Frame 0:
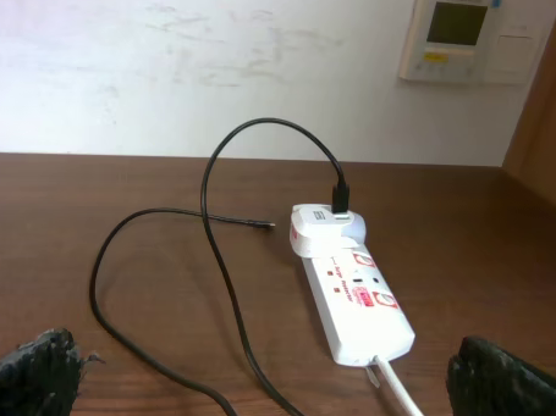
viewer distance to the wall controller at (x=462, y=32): 58 cm
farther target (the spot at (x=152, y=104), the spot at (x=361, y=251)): the spot at (x=152, y=104)
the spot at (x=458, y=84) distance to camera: 63 cm
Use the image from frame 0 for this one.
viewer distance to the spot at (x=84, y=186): 50 cm
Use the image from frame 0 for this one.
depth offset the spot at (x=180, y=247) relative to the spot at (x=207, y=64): -14 cm
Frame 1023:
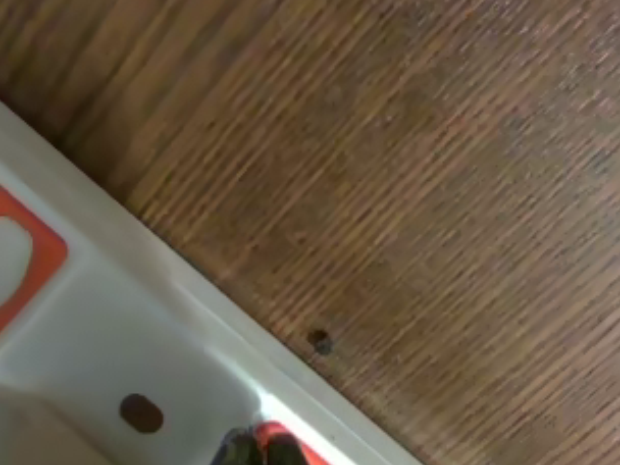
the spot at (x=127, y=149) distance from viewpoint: 11 cm
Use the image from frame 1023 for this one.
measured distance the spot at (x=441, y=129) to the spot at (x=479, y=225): 2 cm
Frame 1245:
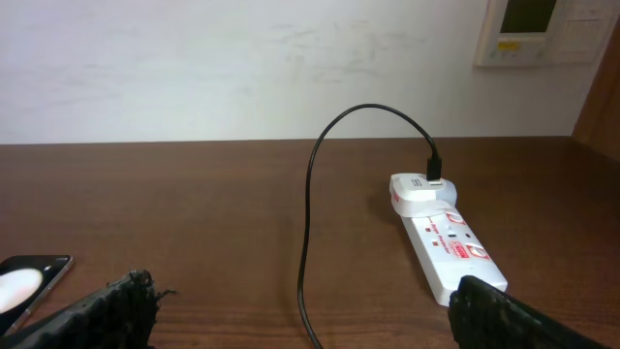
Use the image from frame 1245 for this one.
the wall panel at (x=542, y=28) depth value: 53 cm
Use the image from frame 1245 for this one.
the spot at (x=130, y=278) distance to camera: 8 cm
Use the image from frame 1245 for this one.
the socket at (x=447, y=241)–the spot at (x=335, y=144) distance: 32 cm
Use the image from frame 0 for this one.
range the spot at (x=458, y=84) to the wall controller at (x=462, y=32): 8 cm
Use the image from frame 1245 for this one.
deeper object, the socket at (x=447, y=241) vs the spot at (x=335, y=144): the spot at (x=335, y=144)
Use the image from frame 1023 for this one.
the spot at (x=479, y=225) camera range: 11 cm
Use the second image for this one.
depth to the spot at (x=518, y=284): 12 cm
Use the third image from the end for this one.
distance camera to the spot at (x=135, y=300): 34 cm
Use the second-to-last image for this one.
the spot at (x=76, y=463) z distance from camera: 9 cm
